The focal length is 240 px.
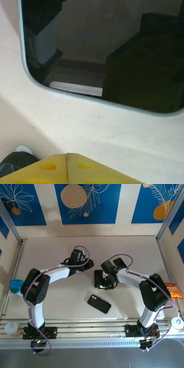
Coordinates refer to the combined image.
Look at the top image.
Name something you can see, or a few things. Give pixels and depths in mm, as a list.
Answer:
- dark-screened phone [124, 5]: 91 mm
- pale blue phone case [27, 62]: 119 mm

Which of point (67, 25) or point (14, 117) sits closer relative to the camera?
point (67, 25)

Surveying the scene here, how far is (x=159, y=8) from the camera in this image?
8.8 cm

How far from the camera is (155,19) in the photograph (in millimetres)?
90

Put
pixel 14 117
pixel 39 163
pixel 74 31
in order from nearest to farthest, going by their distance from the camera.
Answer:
pixel 39 163 < pixel 74 31 < pixel 14 117

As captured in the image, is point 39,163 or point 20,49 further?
point 20,49

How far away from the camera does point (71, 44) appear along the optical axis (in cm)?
10.6

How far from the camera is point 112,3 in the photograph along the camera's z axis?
0.304 ft

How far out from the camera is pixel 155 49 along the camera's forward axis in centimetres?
9.5

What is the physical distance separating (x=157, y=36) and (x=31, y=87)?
6.7 cm

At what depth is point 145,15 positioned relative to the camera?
91mm

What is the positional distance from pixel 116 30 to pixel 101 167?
2.03 inches

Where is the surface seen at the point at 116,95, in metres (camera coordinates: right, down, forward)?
(0.010, 0.001, 0.109)

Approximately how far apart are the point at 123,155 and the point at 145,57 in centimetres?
5.1

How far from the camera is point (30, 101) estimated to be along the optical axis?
12.9 centimetres

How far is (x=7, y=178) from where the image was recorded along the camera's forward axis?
0.071 metres

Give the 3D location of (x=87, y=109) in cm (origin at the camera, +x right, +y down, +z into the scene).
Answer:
(-0.3, 0.9, 11.9)

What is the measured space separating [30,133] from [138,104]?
67mm
